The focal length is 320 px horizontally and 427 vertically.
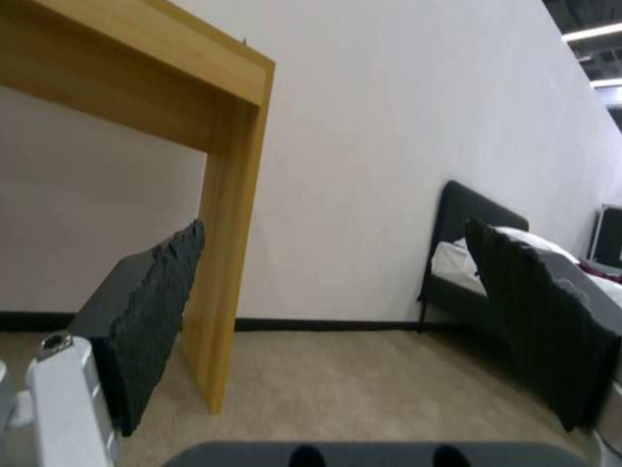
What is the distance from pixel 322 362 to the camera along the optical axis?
4.718ft

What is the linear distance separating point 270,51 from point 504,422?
157.8 cm

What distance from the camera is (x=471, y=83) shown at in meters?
2.20

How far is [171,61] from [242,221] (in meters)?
0.35

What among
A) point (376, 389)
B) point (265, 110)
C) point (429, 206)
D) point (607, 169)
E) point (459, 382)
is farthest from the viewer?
point (607, 169)

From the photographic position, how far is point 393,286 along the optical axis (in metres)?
2.08

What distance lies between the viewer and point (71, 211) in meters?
1.08

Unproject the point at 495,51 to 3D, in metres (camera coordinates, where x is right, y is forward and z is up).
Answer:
(1.317, 2.302, 0.975)

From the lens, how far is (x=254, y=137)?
0.89 metres

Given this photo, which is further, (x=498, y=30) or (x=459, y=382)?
(x=498, y=30)

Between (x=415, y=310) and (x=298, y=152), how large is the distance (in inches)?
49.86

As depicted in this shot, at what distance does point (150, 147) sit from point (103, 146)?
5.87 inches

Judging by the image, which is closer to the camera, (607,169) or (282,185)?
(282,185)

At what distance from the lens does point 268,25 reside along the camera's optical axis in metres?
1.36

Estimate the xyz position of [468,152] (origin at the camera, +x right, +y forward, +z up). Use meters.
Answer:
(1.129, 2.312, 0.437)

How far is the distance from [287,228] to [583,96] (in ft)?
11.71

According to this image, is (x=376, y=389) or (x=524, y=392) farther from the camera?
(x=524, y=392)

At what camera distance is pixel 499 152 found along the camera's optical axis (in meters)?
2.55

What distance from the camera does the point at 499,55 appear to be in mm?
2343

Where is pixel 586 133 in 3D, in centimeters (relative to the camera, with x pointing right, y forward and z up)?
(299.8, 351.1, 82.1)

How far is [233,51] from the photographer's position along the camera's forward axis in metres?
0.83

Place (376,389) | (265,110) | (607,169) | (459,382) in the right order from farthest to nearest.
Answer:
(607,169)
(459,382)
(376,389)
(265,110)

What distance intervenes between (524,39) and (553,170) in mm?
1196
